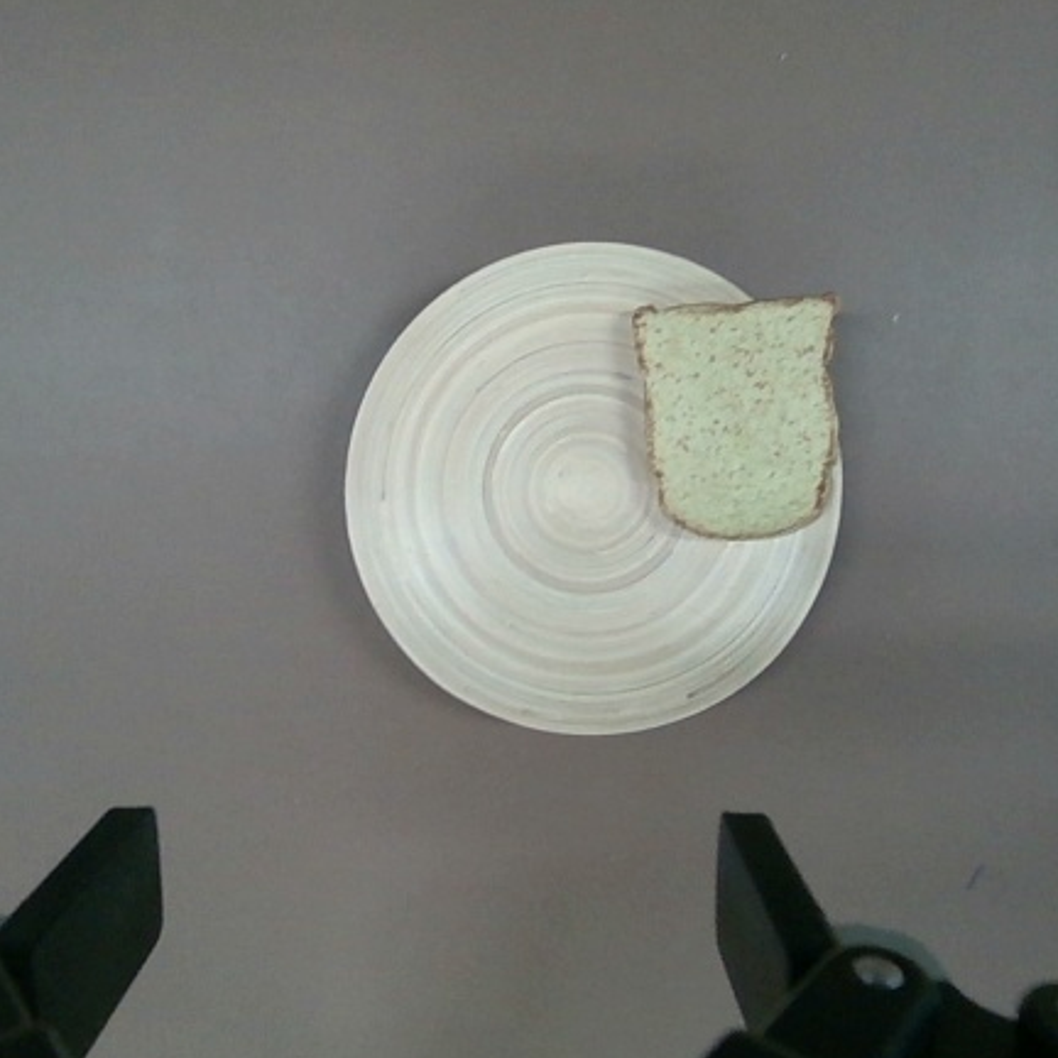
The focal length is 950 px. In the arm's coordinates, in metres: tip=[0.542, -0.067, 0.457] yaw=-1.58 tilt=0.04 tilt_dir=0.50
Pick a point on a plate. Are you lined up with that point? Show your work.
Plate: pixel (525, 566)
Where the gripper would land: (497, 571)
Gap right in the picture ~ 0.019 m
Gap up in the picture ~ 0.002 m
Picture right, in the arm's axes = (cos(yaw), sin(yaw)) = (cos(-1.58), sin(-1.58)) = (-0.009, -1.000)
Picture up, in the arm's axes = (-sin(yaw), cos(yaw)) = (1.000, -0.009)
Move = gap right * picture right + gap up * picture up = 0.019 * (-0.009, -1.000) + 0.002 * (1.000, -0.009) = (0.002, -0.019) m
Goal = tip + move = (0.542, -0.067) + (0.002, -0.019) = (0.544, -0.086) m
Length of the move = sqrt(0.002**2 + (-0.019)**2) = 0.019 m
Lined up (within 0.02 m)? 0.019 < 0.02, so yes
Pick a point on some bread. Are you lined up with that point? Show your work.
Bread: pixel (743, 415)
Where the gripper would land: (497, 571)
Gap right in the picture ~ 0.149 m
Gap up in the picture ~ 0.095 m
Picture right, in the arm's axes = (cos(yaw), sin(yaw)) = (cos(-1.58), sin(-1.58)) = (-0.009, -1.000)
Picture up, in the arm's axes = (-sin(yaw), cos(yaw)) = (1.000, -0.009)
Move = gap right * picture right + gap up * picture up = 0.149 * (-0.009, -1.000) + 0.095 * (1.000, -0.009) = (0.094, -0.150) m
Goal = tip + move = (0.542, -0.067) + (0.094, -0.150) = (0.636, -0.217) m
Length of the move = sqrt(0.094**2 + (-0.150)**2) = 0.177 m
Lined up (within 0.02 m)? 0.177 >= 0.02, so no
